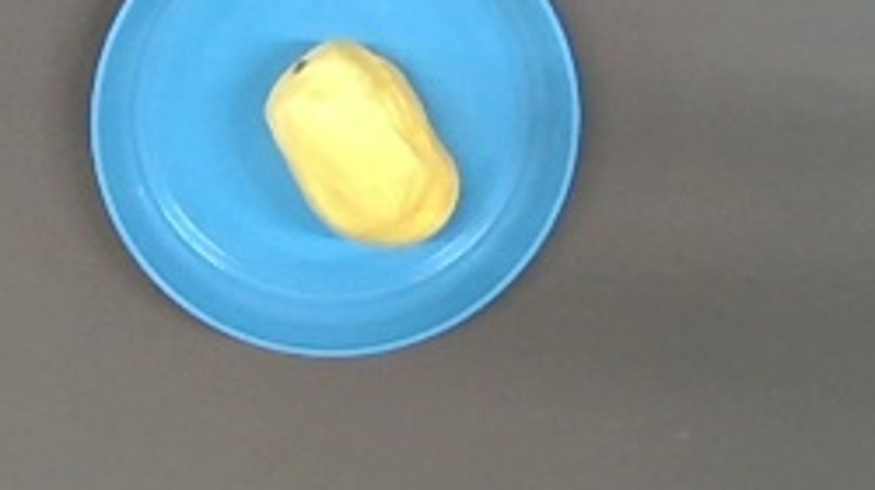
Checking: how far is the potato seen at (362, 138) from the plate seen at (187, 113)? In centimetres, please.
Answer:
8.4 cm
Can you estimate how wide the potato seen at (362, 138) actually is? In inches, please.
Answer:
2.3 in
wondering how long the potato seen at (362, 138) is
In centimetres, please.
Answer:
8.7 cm
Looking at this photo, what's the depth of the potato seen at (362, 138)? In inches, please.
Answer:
20.5 in
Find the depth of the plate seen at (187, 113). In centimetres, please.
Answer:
56.5 cm
